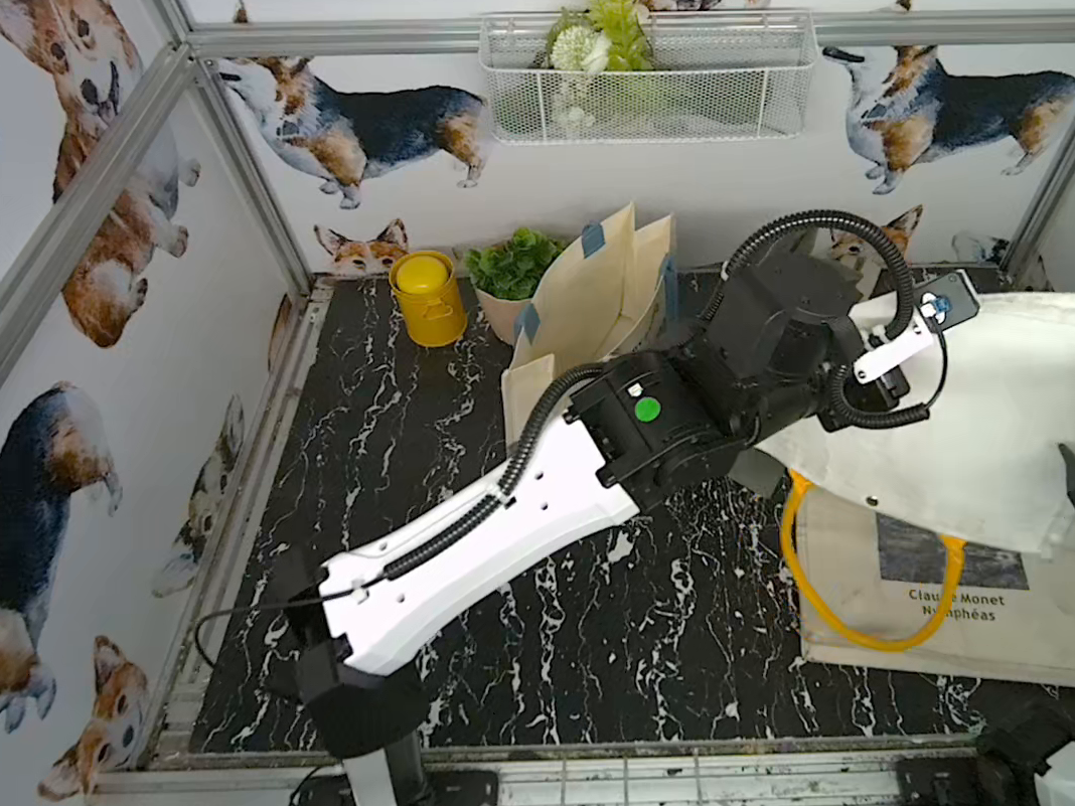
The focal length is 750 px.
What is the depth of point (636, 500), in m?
0.438
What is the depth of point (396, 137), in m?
1.076
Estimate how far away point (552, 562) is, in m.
0.925
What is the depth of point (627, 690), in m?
0.830
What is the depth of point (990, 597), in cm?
87.4
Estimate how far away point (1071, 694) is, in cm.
82.9
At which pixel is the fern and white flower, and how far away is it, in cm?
(588, 43), 84.0 cm
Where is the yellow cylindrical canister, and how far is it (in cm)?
(431, 310), 108.4 cm
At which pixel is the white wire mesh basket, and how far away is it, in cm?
(711, 75), 86.3 cm
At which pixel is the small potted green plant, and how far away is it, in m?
(505, 277), 1.045 m
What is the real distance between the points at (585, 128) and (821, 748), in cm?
75.3
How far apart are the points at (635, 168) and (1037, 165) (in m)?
0.607
